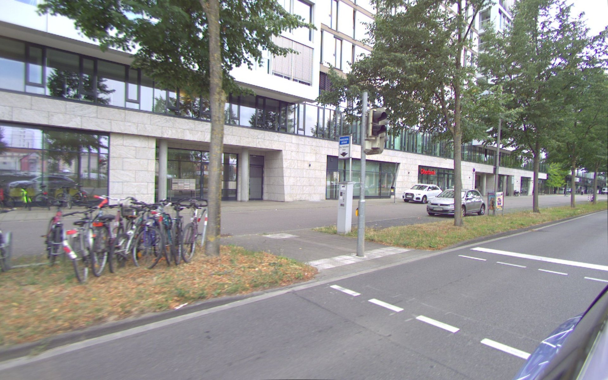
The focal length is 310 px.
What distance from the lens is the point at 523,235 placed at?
33.9 feet

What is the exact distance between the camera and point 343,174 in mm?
27231

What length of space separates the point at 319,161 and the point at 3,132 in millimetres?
18384

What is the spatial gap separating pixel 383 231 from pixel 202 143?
46.1ft

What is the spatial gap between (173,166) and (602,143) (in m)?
38.5

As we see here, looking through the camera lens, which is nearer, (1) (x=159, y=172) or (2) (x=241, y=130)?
(1) (x=159, y=172)

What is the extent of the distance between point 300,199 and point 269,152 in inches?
165

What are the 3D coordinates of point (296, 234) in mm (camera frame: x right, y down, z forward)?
(-111, 1438, 9751)

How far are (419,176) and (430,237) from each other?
26958 mm

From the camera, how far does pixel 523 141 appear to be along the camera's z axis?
1639 centimetres

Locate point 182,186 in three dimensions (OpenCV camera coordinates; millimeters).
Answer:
(-7458, -8, 19939)

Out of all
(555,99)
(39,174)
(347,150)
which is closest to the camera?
(347,150)

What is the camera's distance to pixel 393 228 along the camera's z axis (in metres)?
10.4

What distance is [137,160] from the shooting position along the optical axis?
55.0 feet

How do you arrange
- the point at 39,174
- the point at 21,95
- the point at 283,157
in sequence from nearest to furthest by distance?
the point at 21,95 < the point at 39,174 < the point at 283,157

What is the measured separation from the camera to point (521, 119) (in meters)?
16.6

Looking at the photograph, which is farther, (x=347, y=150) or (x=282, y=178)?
(x=282, y=178)

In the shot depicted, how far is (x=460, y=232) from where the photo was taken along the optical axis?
9.45m

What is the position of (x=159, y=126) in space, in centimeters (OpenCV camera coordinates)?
(-768, -314, 1714)

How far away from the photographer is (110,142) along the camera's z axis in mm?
15946

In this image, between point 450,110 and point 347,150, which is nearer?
point 347,150

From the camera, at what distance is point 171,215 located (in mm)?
5994

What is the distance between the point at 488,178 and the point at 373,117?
163ft
